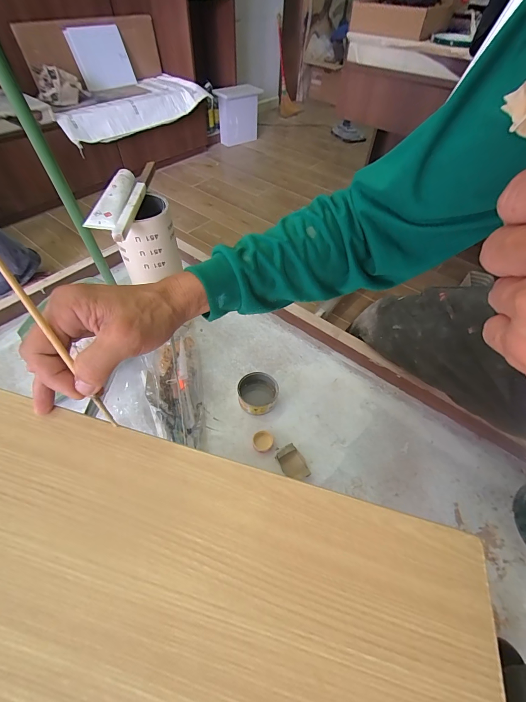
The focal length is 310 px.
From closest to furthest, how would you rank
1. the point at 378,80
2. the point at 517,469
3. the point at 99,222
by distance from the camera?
the point at 99,222 → the point at 517,469 → the point at 378,80

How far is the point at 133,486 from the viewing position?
22.1 centimetres

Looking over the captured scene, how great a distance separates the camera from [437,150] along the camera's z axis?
23.0cm

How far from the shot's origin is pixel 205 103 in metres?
2.108

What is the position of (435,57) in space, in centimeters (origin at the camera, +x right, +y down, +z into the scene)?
(53.7, -91.2, 95.5)

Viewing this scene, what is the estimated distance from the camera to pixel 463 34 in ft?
3.433

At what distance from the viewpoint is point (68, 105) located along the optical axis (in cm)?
168.0

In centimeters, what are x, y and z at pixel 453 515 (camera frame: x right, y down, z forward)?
(33.7, 29.0, 54.2)

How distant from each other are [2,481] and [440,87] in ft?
4.769

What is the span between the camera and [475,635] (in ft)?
0.593

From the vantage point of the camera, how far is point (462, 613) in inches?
7.37

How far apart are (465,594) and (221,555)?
0.512ft

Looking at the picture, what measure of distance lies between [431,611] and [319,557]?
0.071 meters

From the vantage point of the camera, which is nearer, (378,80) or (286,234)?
(286,234)

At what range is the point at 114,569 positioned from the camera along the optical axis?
192 millimetres

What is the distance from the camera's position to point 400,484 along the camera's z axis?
0.572 metres

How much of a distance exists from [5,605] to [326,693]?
0.617ft

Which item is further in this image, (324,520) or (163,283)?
(163,283)

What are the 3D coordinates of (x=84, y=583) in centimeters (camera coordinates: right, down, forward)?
(-10.9, 14.2, 18.7)

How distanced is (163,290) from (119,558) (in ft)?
0.616

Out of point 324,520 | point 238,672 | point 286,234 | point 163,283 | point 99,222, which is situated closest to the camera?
point 238,672

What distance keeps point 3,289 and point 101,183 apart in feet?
3.323

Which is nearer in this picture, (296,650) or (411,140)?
(296,650)
